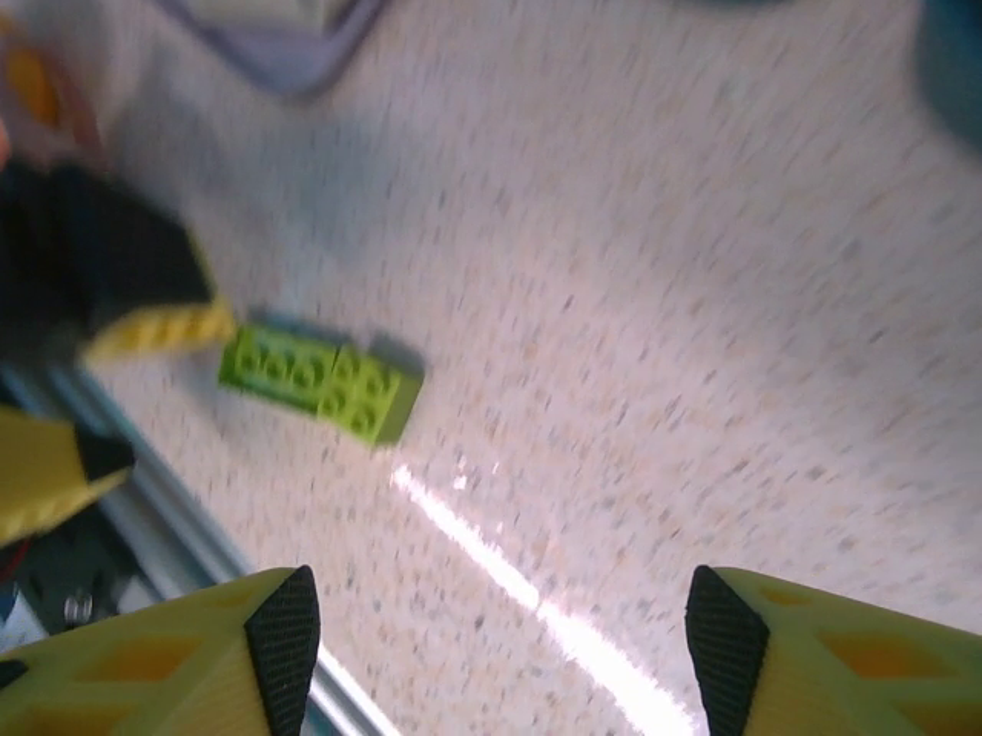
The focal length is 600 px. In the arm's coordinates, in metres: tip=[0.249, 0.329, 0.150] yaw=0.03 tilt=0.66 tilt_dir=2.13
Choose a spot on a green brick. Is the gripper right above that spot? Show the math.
Green brick: pixel (370, 399)
Going straight down, the gripper lands at: (638, 502)
Offset right in the picture ≈ -0.102 m
Offset up in the picture ≈ 0.040 m
Picture right, in the arm's axes = (cos(yaw), sin(yaw)) = (cos(0.03), sin(0.03)) = (1.000, 0.030)
Picture up, in the arm's axes = (-sin(yaw), cos(yaw)) = (-0.030, 1.000)
Move = offset right × picture right + offset up × picture up = -0.102 × (1.000, 0.030) + 0.040 × (-0.030, 1.000) = (-0.103, 0.037) m
New position = tip + move = (0.249, 0.329) + (-0.103, 0.037) = (0.146, 0.366) m
Length of the move = √((-0.103)² + 0.037²) = 0.109 m
Lined up (within 0.02 m)? 0.109 ≥ 0.02, so no
